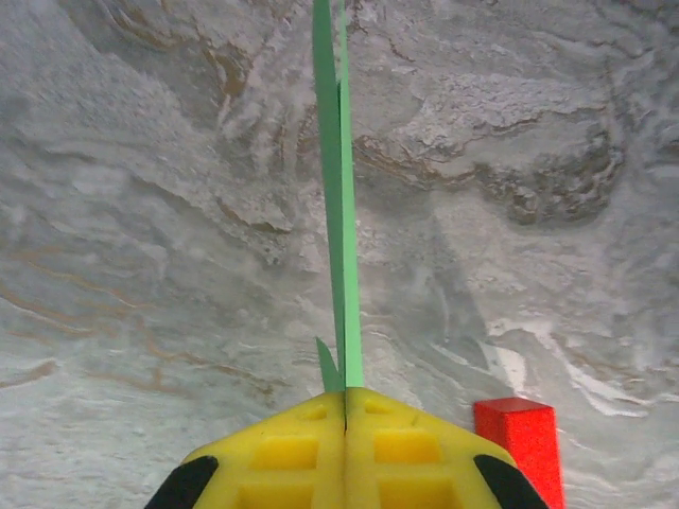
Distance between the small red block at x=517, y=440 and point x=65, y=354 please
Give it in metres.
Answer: Estimated: 0.214 m.
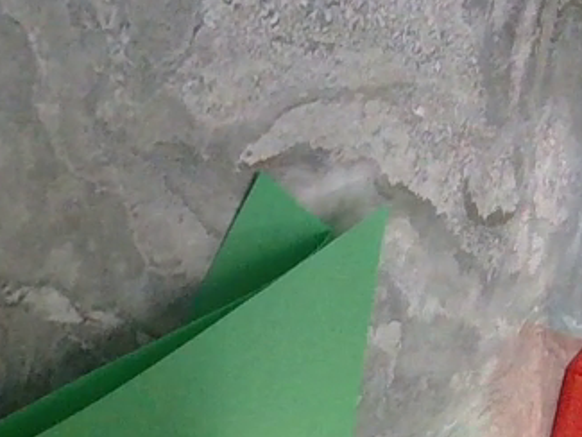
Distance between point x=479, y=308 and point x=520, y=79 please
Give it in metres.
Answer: Estimated: 0.060 m.
